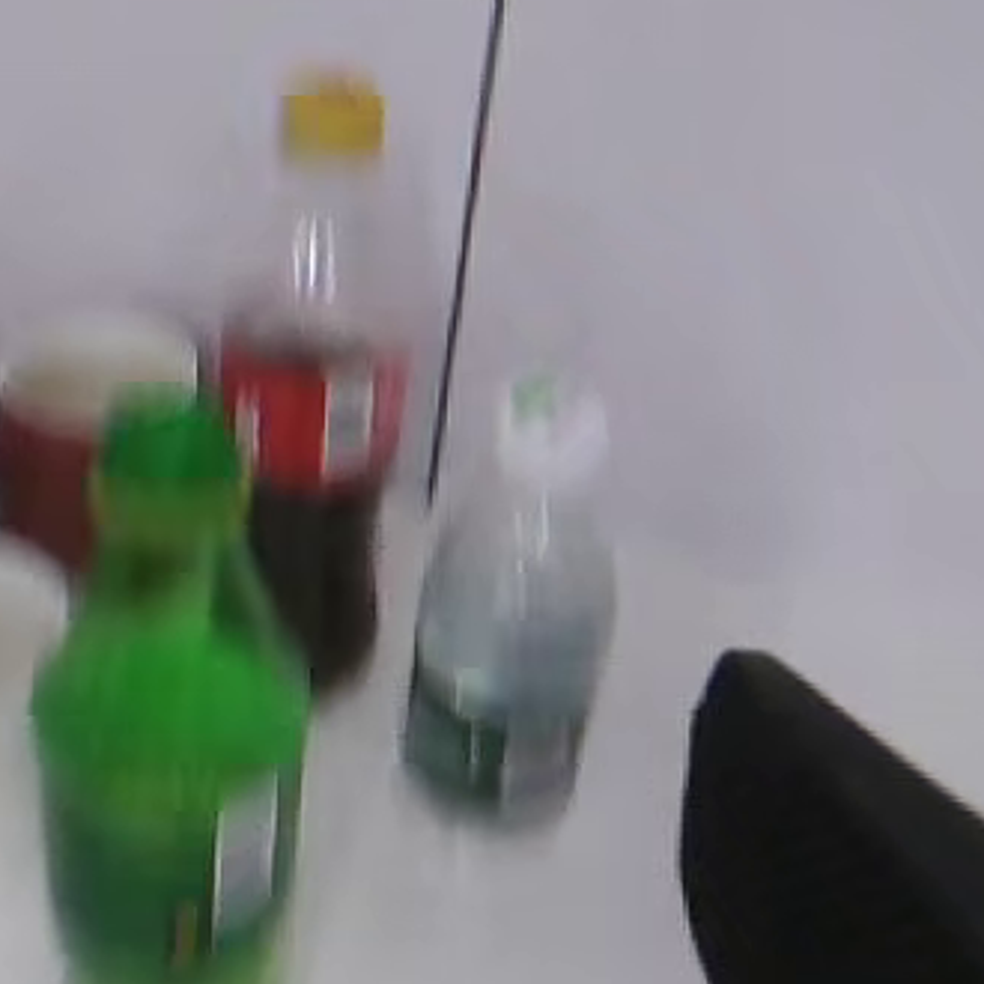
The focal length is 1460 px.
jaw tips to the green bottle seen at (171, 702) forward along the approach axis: 7.2 in.
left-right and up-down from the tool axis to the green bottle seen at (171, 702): Left 1.1 in, down 4.5 in.
